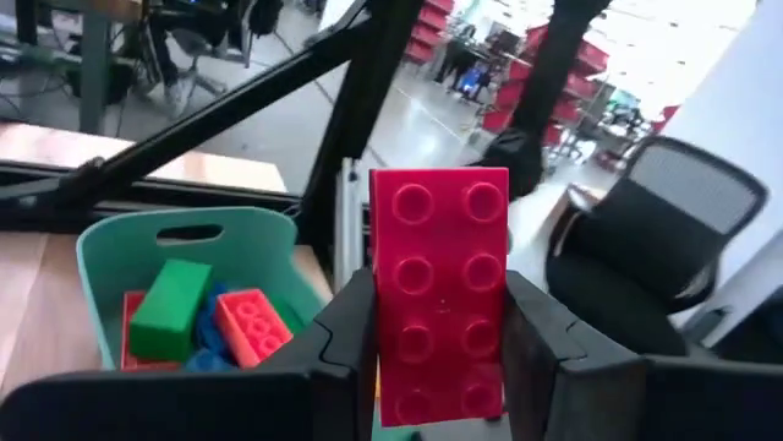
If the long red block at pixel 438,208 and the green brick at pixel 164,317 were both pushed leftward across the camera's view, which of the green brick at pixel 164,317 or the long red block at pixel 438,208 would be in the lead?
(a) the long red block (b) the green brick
(b)
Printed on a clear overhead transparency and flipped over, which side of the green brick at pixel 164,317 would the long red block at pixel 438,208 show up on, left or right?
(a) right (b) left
(b)
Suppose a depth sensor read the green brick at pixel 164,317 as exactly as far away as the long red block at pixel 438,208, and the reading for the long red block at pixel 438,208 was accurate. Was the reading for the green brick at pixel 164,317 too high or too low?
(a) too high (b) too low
(b)
